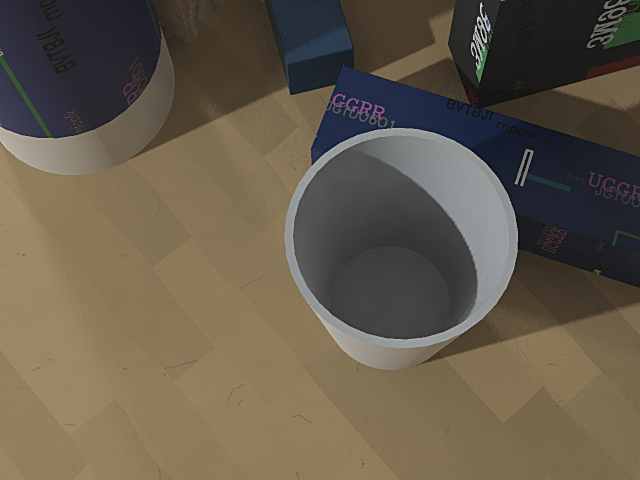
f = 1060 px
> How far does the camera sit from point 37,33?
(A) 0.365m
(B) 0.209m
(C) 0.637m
(A)
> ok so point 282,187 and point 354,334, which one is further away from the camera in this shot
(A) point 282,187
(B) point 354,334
(A)
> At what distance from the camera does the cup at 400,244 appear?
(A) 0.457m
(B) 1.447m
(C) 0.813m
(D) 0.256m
(A)
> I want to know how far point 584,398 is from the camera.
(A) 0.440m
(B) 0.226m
(A)
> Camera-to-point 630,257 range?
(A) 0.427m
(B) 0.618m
(A)
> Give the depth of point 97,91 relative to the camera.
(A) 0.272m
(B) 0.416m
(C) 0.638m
(B)
